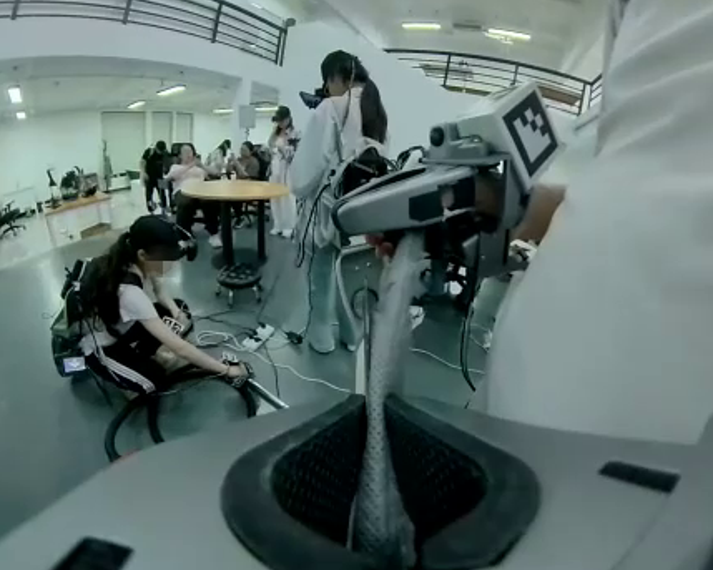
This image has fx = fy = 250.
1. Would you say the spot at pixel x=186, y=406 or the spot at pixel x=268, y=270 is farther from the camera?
The spot at pixel x=268, y=270.
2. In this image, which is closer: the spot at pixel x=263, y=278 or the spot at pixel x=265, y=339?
The spot at pixel x=265, y=339.
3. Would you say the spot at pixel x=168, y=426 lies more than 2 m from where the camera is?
Nope.
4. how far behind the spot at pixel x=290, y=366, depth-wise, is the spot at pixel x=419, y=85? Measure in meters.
1.89 m.
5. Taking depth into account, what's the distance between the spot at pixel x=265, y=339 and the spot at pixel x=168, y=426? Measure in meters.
0.74 m.
